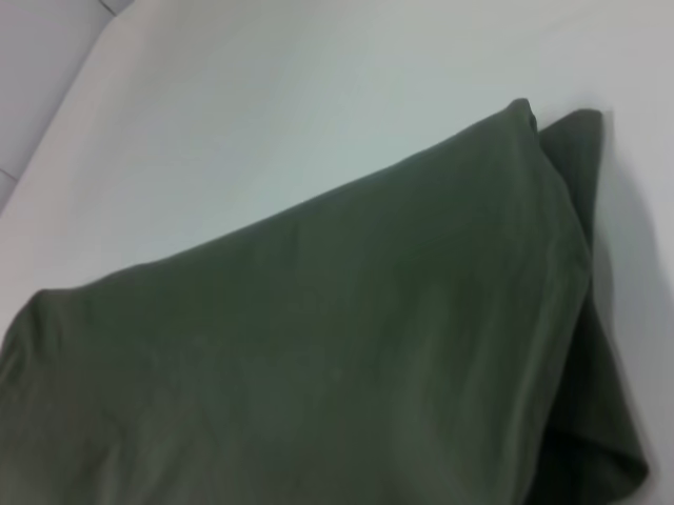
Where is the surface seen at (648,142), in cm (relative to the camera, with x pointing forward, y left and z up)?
(27.5, -13.0, 4.8)

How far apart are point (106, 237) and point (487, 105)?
40.9 centimetres

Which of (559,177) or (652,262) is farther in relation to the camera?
(559,177)

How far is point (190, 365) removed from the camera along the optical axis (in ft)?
1.308

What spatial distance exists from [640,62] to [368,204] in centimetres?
15.6

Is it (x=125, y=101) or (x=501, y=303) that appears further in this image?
(x=125, y=101)

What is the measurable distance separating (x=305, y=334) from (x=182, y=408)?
0.095 metres

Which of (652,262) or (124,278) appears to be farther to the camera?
(124,278)

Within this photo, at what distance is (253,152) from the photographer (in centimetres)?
51.5

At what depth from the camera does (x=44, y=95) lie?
105.0 centimetres

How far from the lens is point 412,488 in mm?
254

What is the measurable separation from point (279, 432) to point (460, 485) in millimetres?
109

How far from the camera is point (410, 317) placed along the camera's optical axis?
300 mm

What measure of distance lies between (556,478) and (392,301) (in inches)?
4.55

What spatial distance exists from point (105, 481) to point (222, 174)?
0.823 feet

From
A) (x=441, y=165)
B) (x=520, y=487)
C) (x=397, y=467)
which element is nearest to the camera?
(x=520, y=487)

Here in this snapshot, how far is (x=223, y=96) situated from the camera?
0.622 metres

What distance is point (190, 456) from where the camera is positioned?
0.350m

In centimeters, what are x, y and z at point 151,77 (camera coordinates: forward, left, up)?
(81.8, 24.4, 22.7)

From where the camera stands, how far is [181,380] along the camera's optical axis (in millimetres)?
396

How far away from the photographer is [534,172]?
30.1 cm

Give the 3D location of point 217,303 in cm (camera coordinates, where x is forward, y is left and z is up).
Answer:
(42.1, 8.3, -3.2)

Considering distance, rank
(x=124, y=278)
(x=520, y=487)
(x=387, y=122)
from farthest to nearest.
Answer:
(x=124, y=278) → (x=387, y=122) → (x=520, y=487)
